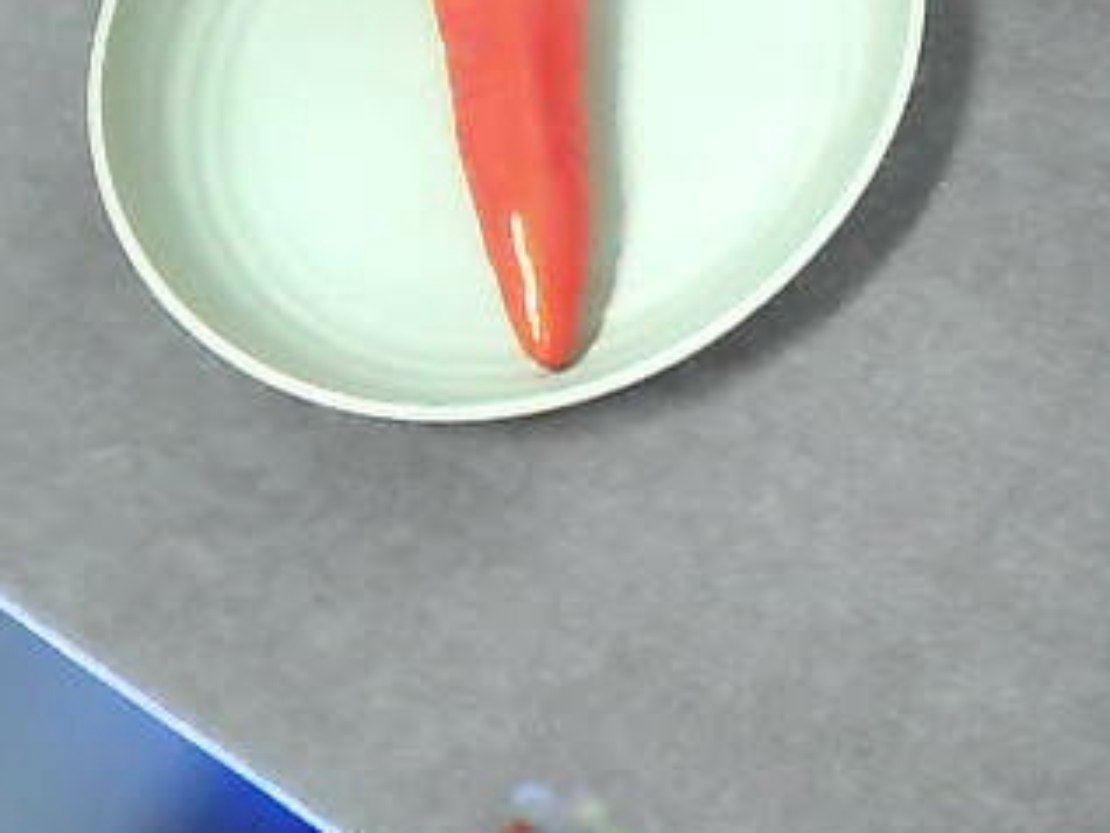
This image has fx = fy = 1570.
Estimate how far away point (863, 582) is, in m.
0.336
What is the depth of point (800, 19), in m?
0.375
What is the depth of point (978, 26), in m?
0.371
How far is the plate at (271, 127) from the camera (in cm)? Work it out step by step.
Real size ≈ 19.7 cm
Edges: (92, 63), (912, 63)
Size in pixels = 912 − 92 = 820 px
Distance from the camera = focal length × real size / size in pixels = 1570 × 19.7 / 820 = 37.7 cm
